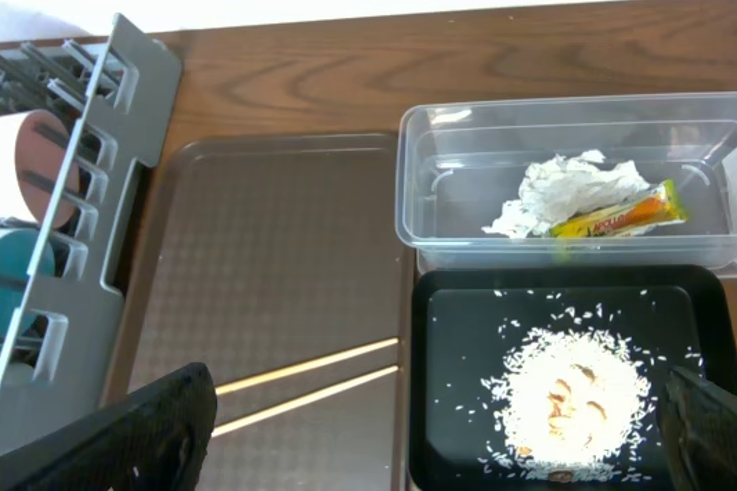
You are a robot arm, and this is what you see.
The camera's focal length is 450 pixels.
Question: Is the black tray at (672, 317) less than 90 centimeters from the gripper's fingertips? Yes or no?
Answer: yes

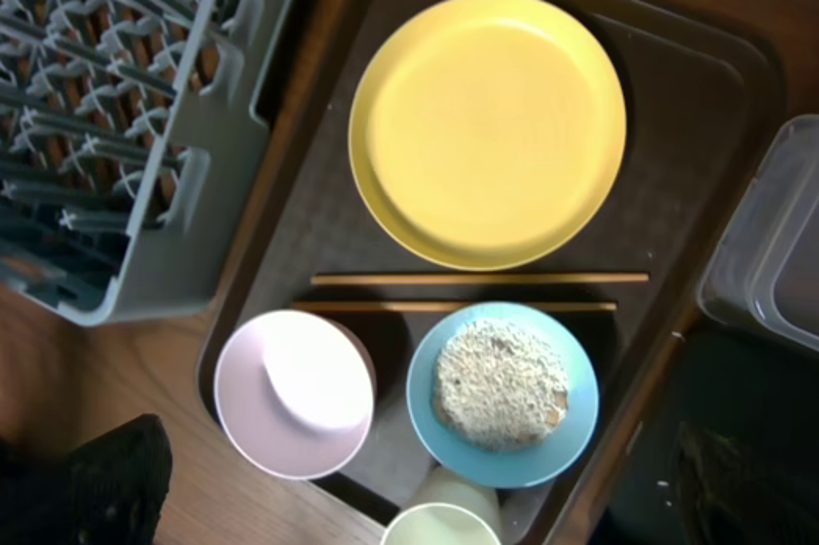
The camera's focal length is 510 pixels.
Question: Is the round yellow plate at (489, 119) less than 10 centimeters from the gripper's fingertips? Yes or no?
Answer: no

